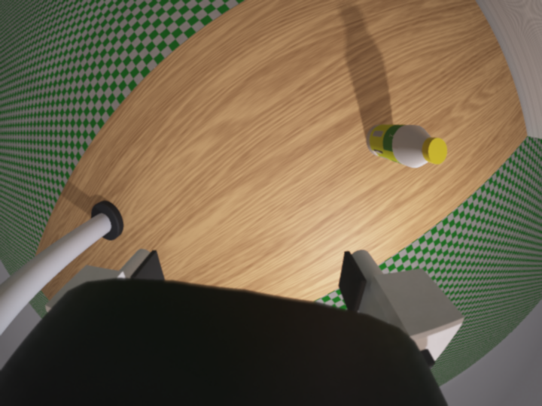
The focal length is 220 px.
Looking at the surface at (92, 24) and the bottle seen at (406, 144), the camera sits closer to the bottle seen at (406, 144).
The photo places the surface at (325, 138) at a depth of 13.7 in.
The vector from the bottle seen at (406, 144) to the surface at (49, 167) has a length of 77.8 in.
